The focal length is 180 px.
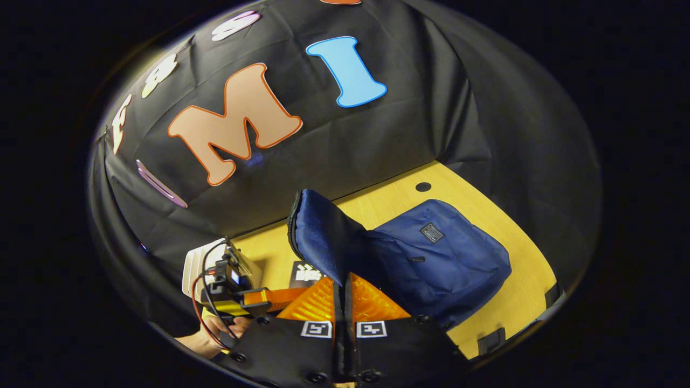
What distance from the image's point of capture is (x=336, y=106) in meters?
0.366

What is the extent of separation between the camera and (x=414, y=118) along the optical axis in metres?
0.411

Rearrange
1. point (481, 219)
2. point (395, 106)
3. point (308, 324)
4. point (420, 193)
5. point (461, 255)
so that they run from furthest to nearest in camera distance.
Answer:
1. point (420, 193)
2. point (395, 106)
3. point (481, 219)
4. point (461, 255)
5. point (308, 324)

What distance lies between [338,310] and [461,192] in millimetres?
472

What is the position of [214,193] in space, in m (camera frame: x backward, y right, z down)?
(-0.434, -0.414, -0.017)

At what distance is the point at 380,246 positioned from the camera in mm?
312

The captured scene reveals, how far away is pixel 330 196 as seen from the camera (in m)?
0.531

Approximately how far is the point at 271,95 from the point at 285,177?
0.256 metres

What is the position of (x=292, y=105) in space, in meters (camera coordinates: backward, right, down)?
(-0.342, -0.124, -0.250)

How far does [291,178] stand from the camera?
1.528 feet

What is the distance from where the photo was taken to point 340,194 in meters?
0.534

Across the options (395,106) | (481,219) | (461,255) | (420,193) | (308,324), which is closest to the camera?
(308,324)

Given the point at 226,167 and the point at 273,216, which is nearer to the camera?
the point at 226,167

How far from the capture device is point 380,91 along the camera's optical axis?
0.353 meters

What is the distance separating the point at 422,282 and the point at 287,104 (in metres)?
0.503

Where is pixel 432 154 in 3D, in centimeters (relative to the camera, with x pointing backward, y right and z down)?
(-50.1, 28.6, -16.3)

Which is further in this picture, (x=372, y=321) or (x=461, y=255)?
(x=461, y=255)

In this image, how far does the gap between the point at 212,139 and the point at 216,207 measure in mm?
269

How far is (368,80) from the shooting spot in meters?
0.330

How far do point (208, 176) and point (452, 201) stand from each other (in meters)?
0.694

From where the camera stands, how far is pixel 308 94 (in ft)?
1.092

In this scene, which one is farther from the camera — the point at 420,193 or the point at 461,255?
the point at 420,193

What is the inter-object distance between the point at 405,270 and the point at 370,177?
1.077 feet
